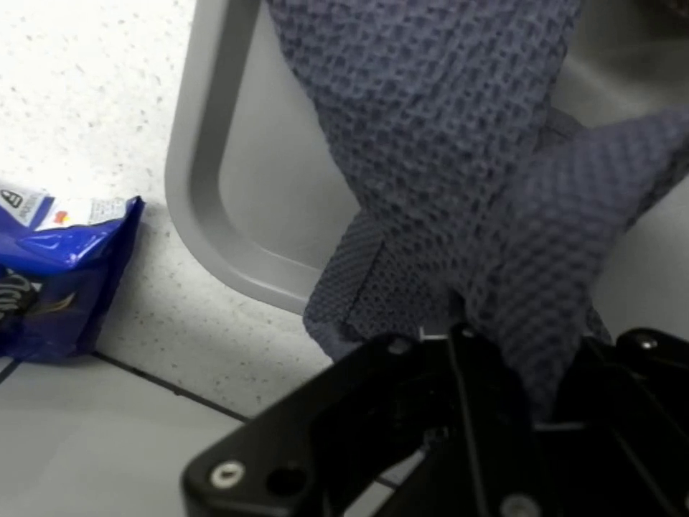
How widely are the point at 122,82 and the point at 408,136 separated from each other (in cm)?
17.2

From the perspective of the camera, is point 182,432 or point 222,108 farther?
point 182,432

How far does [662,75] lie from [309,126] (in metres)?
0.152

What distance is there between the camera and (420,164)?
13.0 cm

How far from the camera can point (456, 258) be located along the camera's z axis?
132 mm

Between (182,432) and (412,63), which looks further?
(182,432)

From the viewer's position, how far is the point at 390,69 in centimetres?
12.7

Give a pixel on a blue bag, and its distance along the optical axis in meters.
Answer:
(4, 288), 0.248 meters

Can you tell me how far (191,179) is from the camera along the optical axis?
9.71 inches

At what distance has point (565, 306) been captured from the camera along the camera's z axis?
0.106m

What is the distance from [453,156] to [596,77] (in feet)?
0.420

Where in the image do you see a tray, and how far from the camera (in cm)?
(278, 179), 25.5 cm

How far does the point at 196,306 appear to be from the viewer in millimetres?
302

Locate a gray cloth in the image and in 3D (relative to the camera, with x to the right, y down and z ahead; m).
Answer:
(428,107), at (0.020, -0.037, 0.125)

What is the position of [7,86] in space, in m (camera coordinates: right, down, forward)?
(-0.154, -0.079, 0.254)

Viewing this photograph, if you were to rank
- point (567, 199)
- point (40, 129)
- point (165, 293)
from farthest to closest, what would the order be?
1. point (165, 293)
2. point (40, 129)
3. point (567, 199)

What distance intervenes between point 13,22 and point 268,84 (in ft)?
0.370

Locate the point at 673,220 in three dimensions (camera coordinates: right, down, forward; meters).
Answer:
(0.156, -0.018, 0.236)

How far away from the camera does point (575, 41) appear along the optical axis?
20.5cm

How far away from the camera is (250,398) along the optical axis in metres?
0.332
